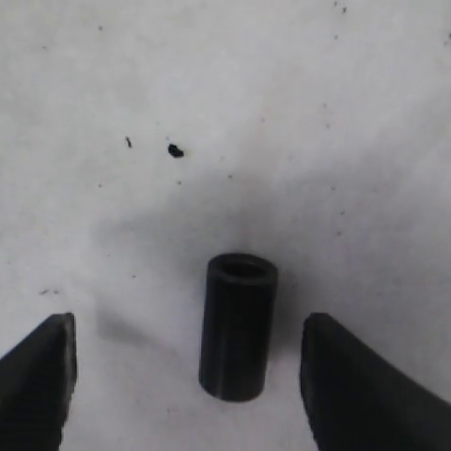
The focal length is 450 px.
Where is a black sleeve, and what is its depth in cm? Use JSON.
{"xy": [240, 325], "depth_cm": 11.5}
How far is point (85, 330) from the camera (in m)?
0.093
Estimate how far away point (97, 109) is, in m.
0.121
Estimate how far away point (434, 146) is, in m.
0.114
